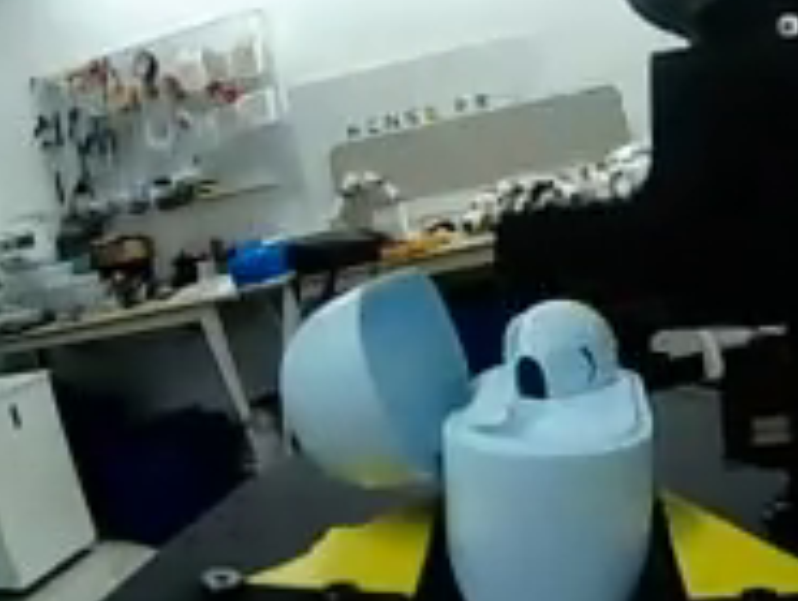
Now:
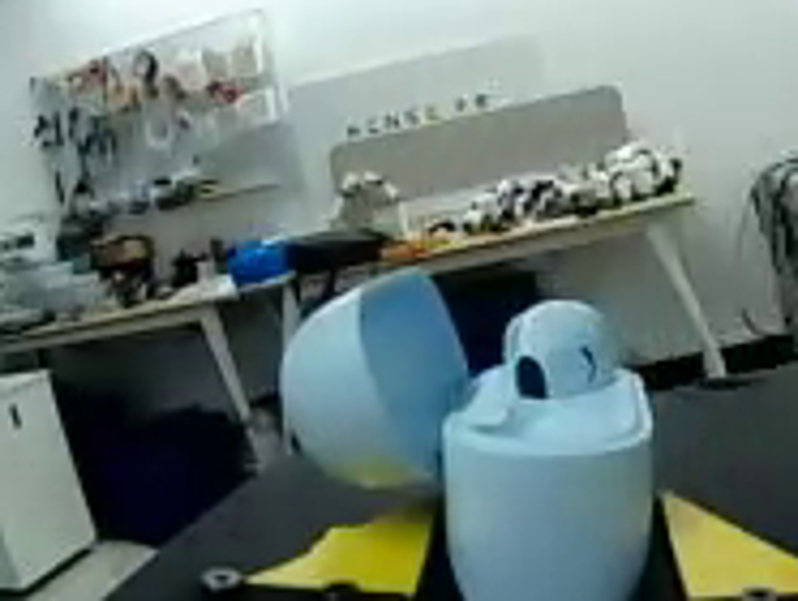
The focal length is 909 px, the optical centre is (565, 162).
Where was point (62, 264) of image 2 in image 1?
[62, 264]
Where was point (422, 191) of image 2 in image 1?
[422, 191]
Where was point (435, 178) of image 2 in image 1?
[435, 178]
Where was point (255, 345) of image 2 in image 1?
[255, 345]
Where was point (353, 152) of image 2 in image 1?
[354, 152]
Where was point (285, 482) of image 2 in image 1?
[284, 482]
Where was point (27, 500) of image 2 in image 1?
[27, 500]
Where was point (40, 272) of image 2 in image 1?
[40, 272]
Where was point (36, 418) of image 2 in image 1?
[36, 418]
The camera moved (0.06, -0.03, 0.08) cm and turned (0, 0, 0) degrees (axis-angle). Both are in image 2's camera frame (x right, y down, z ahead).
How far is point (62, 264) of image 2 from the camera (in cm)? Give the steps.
Same point in image 1: (62, 264)
Lens distortion: too large to triangulate
Depth by eye ≈ 312.3 cm
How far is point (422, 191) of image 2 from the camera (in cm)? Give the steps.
Same point in image 1: (422, 191)
Lens distortion: small
With the camera's turn undone = (422, 191) rotated by (0, 0, 0) degrees = (422, 191)
Disparity in x = 422 − 422 = 0 px, too small to triangulate
Depth by eye ≈ 314.2 cm
